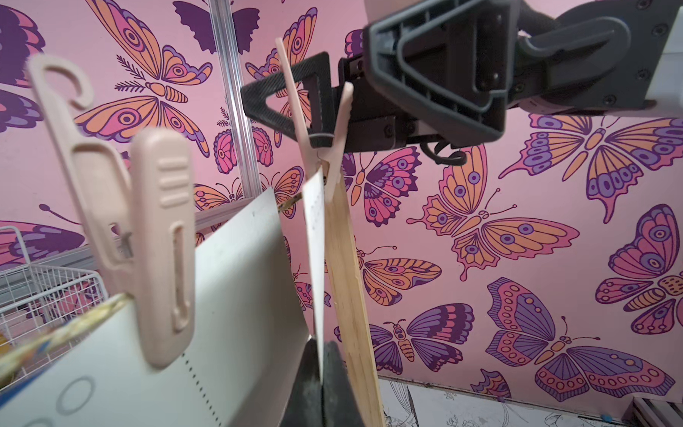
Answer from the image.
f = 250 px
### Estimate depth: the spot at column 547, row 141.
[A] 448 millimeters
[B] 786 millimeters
[A] 448 millimeters

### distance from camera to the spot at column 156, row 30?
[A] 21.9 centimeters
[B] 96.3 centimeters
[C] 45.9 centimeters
[C] 45.9 centimeters

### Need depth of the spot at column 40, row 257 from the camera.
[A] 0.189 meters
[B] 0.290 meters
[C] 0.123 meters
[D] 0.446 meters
[B] 0.290 meters

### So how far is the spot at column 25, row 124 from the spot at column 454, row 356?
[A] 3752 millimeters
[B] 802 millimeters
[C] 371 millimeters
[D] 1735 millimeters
[B] 802 millimeters

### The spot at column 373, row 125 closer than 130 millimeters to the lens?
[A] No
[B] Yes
[A] No

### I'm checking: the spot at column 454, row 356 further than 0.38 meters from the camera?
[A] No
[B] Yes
[B] Yes

